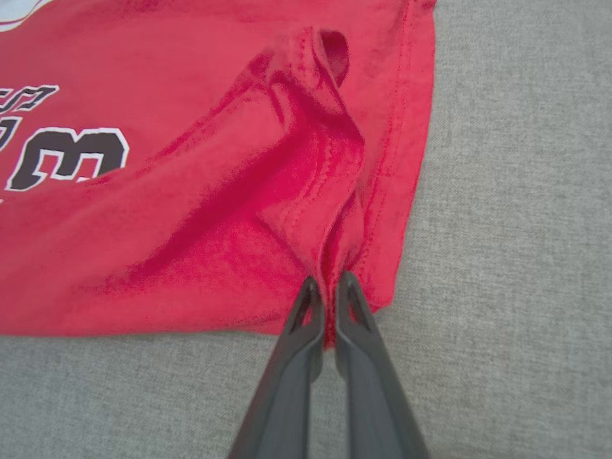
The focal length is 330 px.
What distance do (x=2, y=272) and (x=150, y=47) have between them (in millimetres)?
140

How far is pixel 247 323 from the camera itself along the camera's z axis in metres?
0.121

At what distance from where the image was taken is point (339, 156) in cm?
12.5

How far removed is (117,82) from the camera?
18.7cm

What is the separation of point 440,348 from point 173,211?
0.110 metres

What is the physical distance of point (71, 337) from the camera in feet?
0.444

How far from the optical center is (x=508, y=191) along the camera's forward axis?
12.6cm

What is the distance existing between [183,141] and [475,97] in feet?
0.434

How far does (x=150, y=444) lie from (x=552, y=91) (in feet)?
0.721

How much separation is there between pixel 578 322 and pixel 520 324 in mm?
20

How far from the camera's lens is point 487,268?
0.380 ft

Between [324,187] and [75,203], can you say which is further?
[75,203]

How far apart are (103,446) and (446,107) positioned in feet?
0.643

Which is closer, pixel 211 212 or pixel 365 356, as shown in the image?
pixel 365 356

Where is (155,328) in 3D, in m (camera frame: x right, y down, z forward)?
(-0.059, 0.039, 0.127)

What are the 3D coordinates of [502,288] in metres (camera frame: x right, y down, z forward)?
(0.071, 0.021, 0.113)

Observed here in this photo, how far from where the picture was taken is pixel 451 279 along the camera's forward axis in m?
0.116

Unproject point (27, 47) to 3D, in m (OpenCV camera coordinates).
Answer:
(-0.187, -0.123, 0.229)

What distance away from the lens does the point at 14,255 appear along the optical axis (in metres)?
0.142

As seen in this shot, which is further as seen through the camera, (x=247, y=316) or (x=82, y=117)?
(x=82, y=117)

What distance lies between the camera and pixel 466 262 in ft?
0.387

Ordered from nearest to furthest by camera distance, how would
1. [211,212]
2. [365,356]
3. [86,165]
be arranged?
1. [365,356]
2. [211,212]
3. [86,165]

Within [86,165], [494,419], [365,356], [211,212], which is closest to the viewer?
[365,356]
